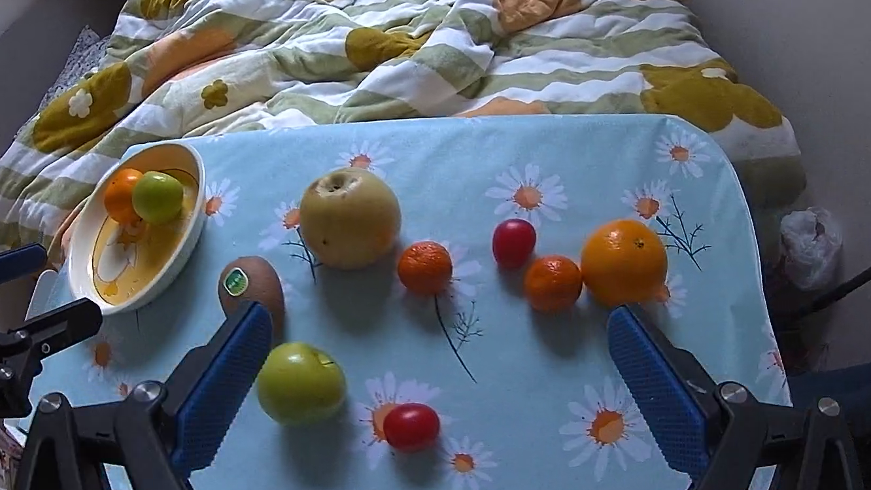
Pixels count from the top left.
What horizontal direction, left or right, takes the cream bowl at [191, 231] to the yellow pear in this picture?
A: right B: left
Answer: A
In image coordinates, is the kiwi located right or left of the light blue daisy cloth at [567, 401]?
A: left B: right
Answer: A
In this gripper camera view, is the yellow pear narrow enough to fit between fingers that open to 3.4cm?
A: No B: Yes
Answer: A
